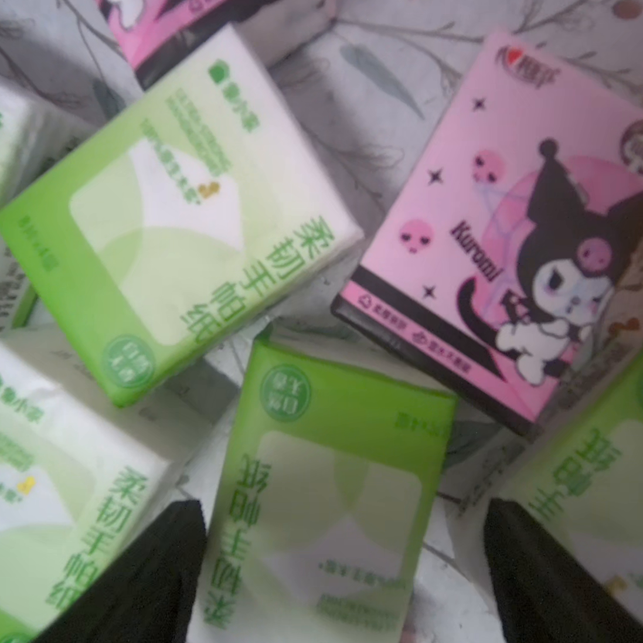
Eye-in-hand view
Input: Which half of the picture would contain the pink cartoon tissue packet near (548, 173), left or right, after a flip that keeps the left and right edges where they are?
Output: right
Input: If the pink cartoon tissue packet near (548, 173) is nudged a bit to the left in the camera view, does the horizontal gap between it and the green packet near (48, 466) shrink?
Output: yes
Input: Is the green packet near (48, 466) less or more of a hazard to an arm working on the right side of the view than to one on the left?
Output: less
